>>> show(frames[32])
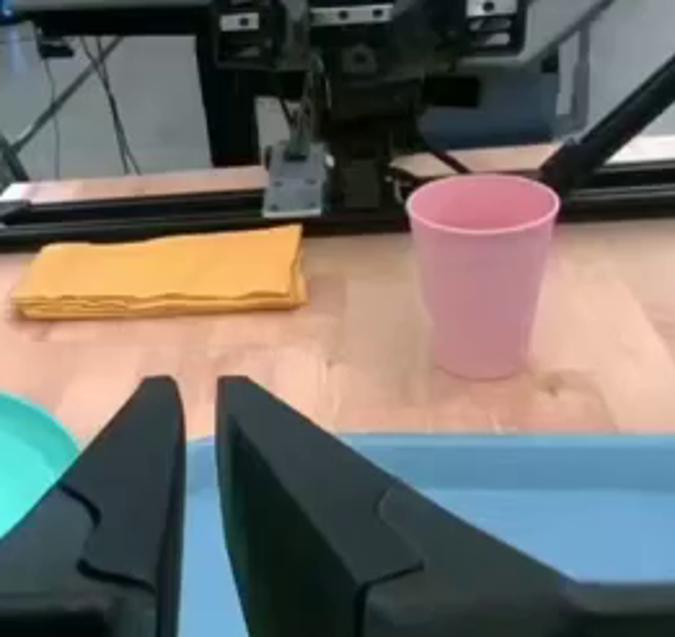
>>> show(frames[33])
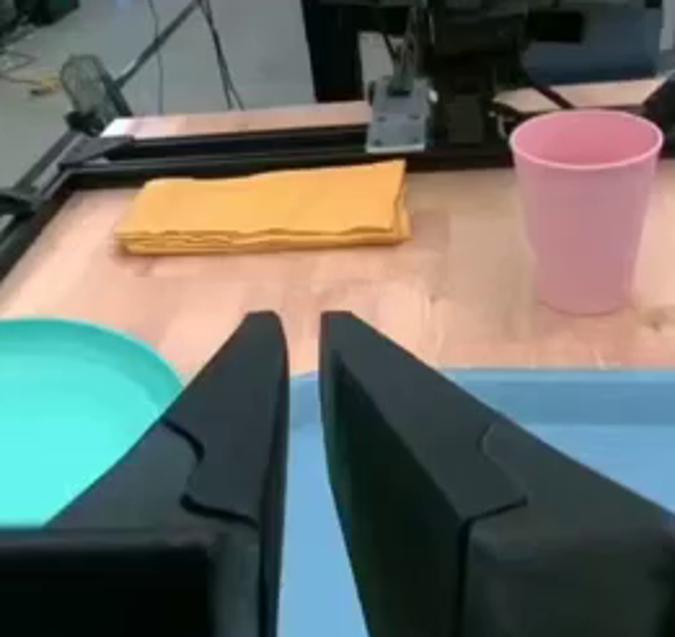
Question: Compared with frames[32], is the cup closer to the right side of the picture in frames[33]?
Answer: Yes

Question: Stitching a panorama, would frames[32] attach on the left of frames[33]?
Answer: No

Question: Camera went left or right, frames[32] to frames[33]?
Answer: Left

